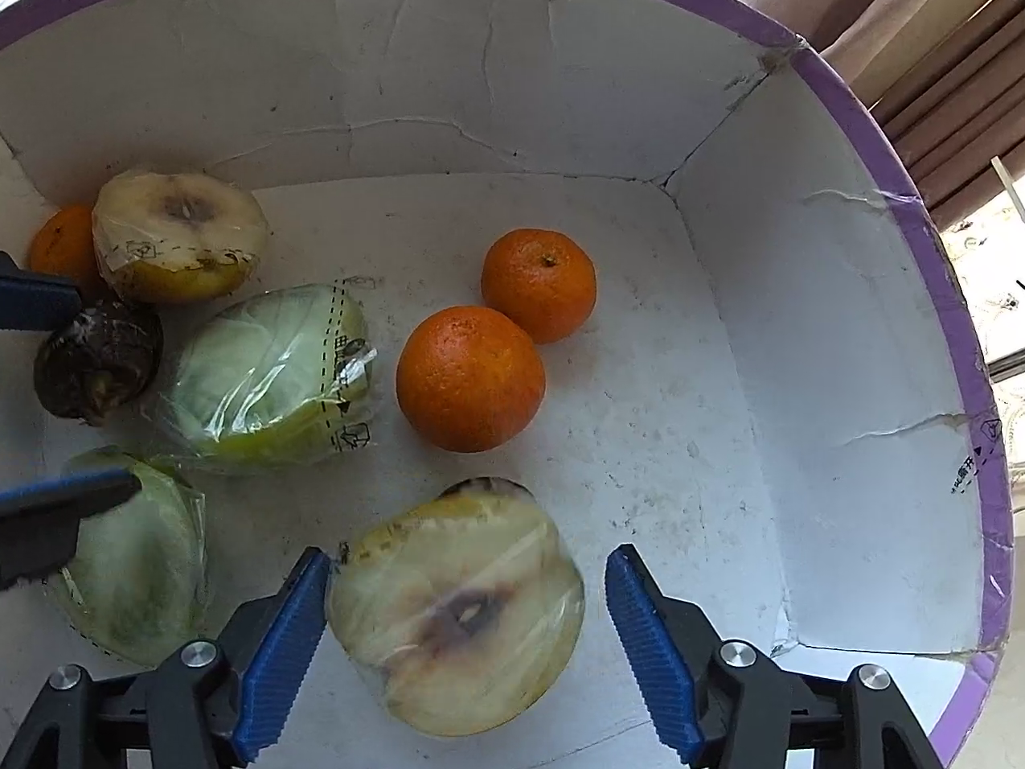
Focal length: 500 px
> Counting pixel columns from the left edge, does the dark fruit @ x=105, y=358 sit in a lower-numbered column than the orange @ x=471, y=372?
Yes
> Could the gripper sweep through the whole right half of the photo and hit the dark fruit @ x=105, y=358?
No
